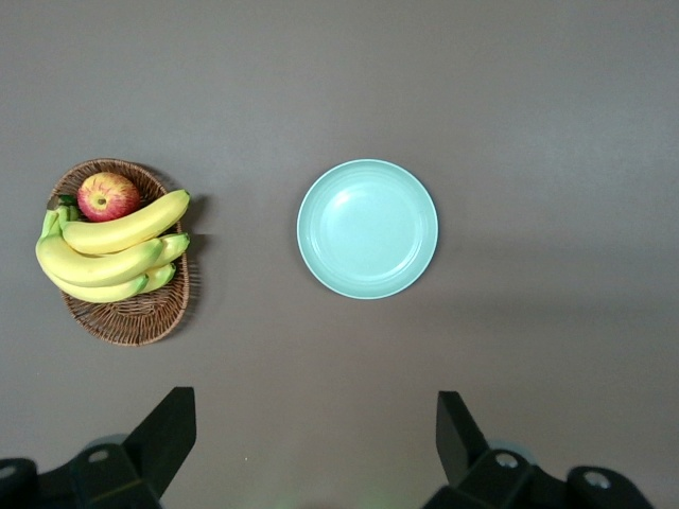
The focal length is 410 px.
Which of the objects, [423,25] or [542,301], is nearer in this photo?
[423,25]

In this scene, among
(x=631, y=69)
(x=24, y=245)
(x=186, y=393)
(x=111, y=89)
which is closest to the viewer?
(x=186, y=393)

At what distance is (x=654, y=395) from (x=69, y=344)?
0.91 meters

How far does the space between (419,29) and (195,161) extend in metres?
0.36

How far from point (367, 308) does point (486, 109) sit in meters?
0.33

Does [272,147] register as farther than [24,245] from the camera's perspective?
No

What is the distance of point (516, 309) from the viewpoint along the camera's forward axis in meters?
0.61

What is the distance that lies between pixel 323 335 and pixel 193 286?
212 mm

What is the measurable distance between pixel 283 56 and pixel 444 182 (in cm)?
28.6

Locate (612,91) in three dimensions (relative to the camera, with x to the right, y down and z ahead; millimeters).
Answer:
(367, -227, 553)

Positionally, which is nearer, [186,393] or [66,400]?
[186,393]

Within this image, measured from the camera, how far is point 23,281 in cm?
64.2

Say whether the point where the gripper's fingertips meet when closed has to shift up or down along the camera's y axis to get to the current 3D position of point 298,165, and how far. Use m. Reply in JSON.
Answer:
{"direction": "up", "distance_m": 0.197}

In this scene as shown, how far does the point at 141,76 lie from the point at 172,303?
333mm

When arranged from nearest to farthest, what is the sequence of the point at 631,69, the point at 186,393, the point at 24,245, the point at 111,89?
the point at 186,393, the point at 631,69, the point at 111,89, the point at 24,245

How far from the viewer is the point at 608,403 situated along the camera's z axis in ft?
2.04

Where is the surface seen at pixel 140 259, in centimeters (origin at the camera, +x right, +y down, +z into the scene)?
(-26.5, 0.0, 53.7)

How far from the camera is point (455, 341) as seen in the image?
0.62 m

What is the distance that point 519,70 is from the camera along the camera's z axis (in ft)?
1.83

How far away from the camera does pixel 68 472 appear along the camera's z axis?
0.10 meters

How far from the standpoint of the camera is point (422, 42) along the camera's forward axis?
55.9cm

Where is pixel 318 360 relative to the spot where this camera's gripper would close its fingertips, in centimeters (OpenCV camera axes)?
(-2.7, 9.4, 47.3)

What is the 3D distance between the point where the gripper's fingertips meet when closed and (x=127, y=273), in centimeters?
46.4

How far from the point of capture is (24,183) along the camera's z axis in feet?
2.03

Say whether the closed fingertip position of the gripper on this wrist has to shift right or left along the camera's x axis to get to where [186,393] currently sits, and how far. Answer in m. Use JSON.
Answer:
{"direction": "left", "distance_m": 0.044}

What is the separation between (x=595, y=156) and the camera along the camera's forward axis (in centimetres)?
56.7

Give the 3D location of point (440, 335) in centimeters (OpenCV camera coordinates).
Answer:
(14.8, 11.5, 62.0)
